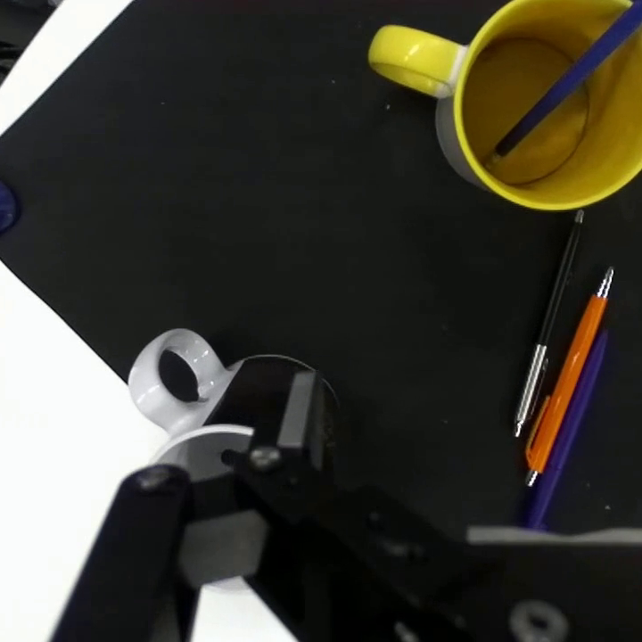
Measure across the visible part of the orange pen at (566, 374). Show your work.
Actual span ≈ 13.7 cm
Endpoints: (526, 480), (608, 268)
Span in pixels = √((608 - 526)² + (480 - 268)²) = 227 px
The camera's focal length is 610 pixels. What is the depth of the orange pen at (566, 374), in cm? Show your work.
Distance from the camera = focal length · actual span / span in pixels = 610 · 13.7 / 227 = 36.8 cm
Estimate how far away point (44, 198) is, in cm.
34.4
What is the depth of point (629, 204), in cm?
33.3
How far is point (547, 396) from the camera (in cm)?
36.2
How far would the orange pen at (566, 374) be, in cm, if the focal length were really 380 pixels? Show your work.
Distance from the camera = focal length · actual span / span in pixels = 380 · 13.7 / 227 = 22.9 cm
